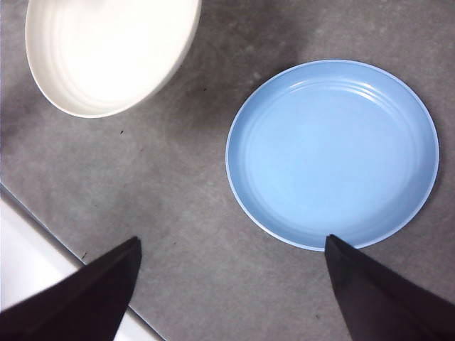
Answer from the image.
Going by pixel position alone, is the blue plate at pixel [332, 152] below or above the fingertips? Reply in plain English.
In the camera image, the blue plate at pixel [332, 152] is above the fingertips.
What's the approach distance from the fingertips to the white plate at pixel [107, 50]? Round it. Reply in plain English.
Along the gripper's pointing direction, the white plate at pixel [107, 50] lies ahead of the fingertips by 23 centimeters.
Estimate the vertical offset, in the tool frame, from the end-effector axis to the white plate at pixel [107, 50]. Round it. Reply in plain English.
On the wrist cam picture, the white plate at pixel [107, 50] is away from where the fingers aim, vertically, by 7 centimeters up.
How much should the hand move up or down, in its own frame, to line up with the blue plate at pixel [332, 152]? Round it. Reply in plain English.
The up/down offset of the blue plate at pixel [332, 152] from the tool axis, in the tool frame, is 3 centimeters down.
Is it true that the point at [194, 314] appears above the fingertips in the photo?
No.
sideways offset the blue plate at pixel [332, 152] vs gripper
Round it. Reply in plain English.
I need to move sideways to line up with the blue plate at pixel [332, 152], and the move is 10 centimeters to the right.
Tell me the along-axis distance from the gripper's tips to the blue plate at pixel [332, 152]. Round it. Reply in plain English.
The approach-axis offset between the TCP and the blue plate at pixel [332, 152] is 21 centimeters.
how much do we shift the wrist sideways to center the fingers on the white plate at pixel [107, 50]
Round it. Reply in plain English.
Centering the tool tip on the white plate at pixel [107, 50] calls for a sideways translation of 12 centimeters to the left.
